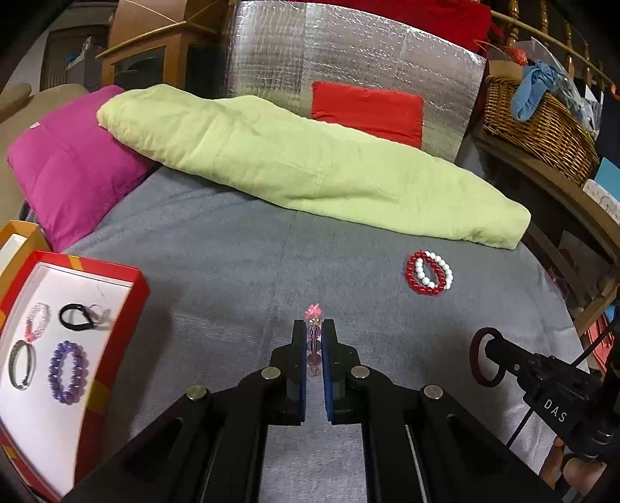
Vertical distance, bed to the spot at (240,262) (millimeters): 0
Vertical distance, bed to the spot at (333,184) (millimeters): 48
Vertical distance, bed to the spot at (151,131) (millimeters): 121
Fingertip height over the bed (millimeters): 70
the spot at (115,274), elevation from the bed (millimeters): 22
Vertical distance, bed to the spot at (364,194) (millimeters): 38
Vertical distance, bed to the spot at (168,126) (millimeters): 124
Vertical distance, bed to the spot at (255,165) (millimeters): 66
